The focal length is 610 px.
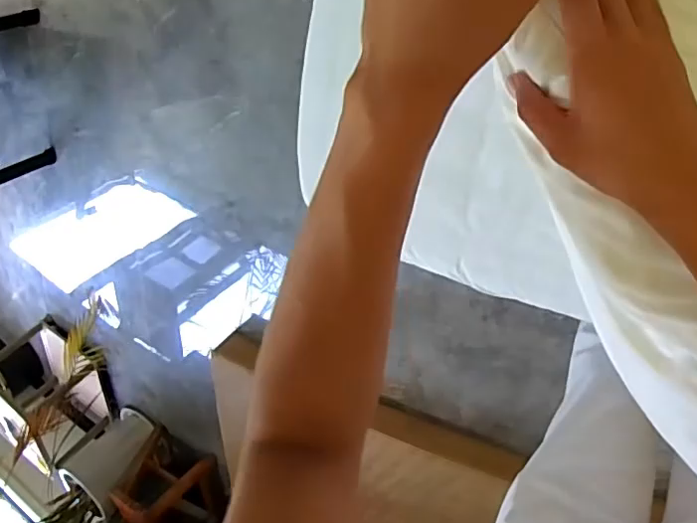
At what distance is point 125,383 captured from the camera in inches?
103.62

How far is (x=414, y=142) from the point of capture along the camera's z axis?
321 mm

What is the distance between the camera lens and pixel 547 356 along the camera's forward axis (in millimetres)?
1464

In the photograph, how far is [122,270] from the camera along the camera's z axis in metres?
2.531

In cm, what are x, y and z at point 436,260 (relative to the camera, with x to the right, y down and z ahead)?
(11.8, -0.1, 80.7)

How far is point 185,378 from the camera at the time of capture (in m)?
2.844

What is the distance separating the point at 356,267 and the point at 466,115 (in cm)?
40.6

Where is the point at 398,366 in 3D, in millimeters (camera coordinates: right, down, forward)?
(140, 310, 1810)

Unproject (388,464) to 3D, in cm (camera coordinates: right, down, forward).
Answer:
(9.4, 64.6, 189.1)

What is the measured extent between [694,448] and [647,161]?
24.2cm

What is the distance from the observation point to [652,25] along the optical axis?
0.313m

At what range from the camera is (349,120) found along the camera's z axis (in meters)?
0.322

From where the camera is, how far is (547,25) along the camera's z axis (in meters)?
0.325

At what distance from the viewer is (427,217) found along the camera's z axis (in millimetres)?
777
